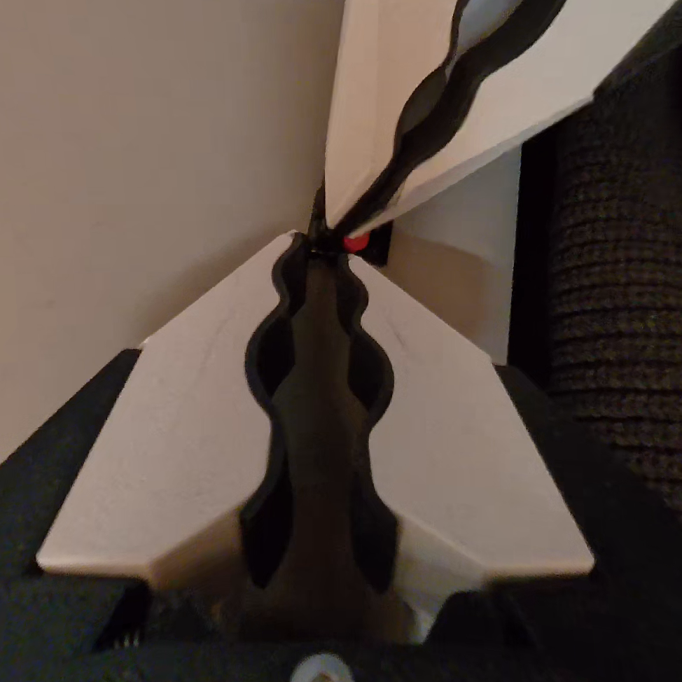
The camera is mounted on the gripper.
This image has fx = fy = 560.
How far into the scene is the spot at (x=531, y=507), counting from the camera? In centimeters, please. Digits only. 7.3
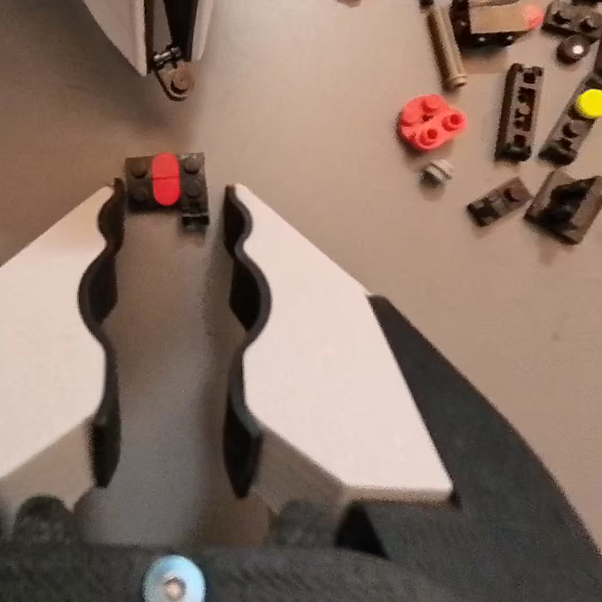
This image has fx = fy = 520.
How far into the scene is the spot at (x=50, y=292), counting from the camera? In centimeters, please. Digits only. 8.5
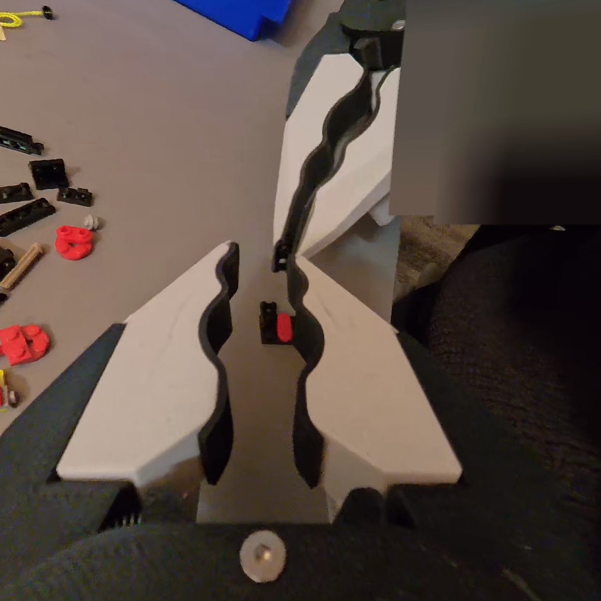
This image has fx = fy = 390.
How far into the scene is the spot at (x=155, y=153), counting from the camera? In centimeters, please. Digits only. 23.5
